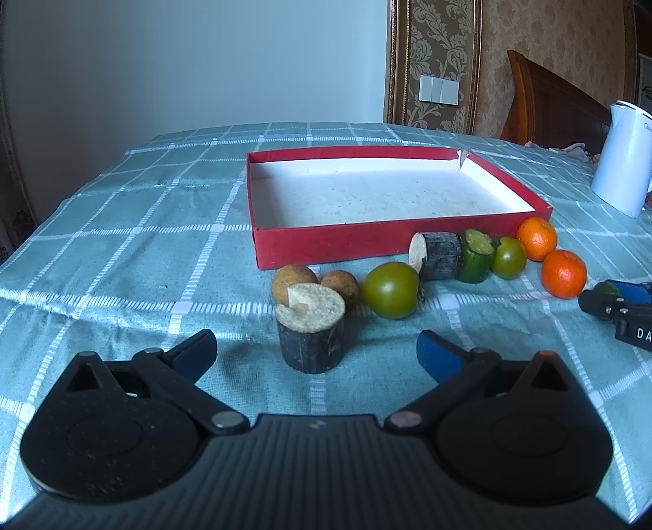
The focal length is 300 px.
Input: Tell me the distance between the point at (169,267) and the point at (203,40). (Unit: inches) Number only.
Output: 30.2
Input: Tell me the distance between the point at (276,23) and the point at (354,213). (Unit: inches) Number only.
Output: 29.6
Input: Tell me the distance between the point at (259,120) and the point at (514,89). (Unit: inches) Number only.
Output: 43.1
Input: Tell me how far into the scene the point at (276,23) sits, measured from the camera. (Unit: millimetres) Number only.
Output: 674
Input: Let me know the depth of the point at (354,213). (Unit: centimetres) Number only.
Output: 28.7
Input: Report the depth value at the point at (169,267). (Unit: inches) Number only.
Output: 8.8
